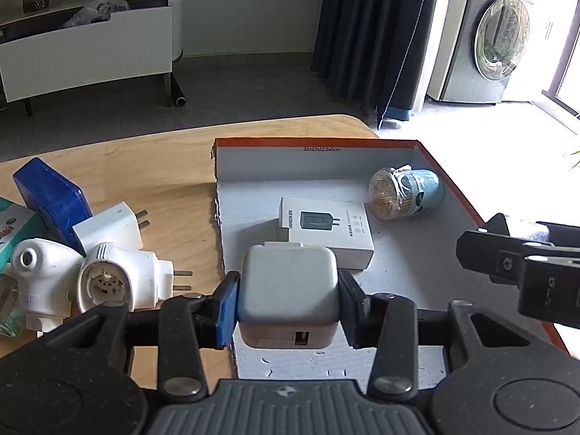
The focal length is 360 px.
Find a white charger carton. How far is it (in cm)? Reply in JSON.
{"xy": [324, 228], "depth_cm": 29.2}
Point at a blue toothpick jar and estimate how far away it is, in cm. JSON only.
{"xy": [406, 192], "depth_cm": 32.1}
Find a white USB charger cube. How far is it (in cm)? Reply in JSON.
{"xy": [289, 295], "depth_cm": 12.9}
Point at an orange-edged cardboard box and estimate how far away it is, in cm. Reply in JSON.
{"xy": [315, 146], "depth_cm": 36.7}
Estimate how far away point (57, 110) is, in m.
1.196
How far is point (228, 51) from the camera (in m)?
1.582
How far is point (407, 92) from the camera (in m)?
1.294
